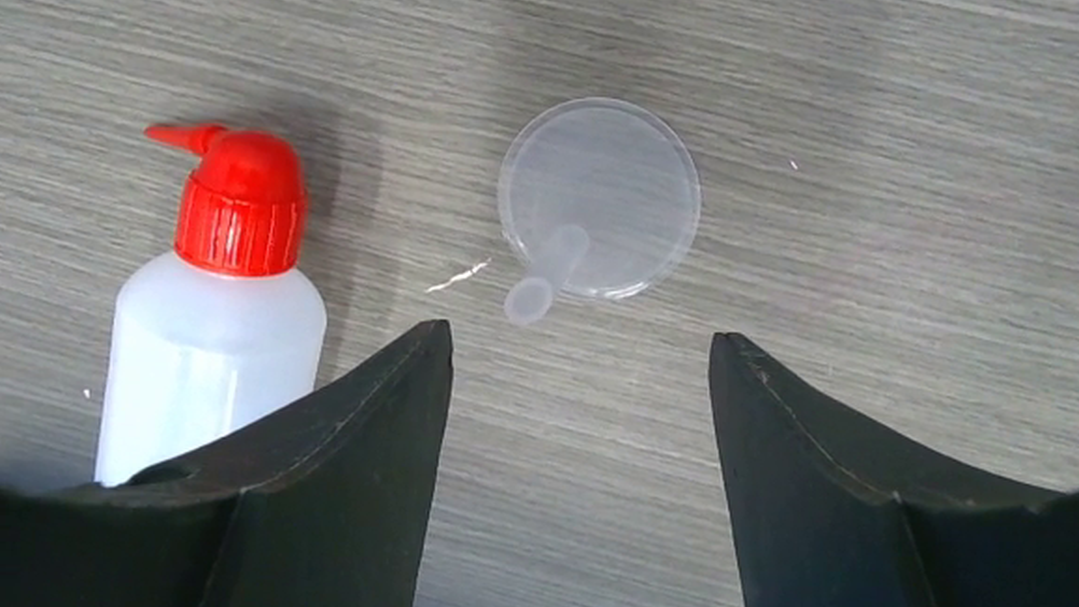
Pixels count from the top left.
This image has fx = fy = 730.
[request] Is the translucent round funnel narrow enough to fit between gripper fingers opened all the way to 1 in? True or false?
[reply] False
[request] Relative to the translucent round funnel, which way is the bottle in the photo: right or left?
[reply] Left
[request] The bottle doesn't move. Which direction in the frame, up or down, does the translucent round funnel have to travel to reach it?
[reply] Down
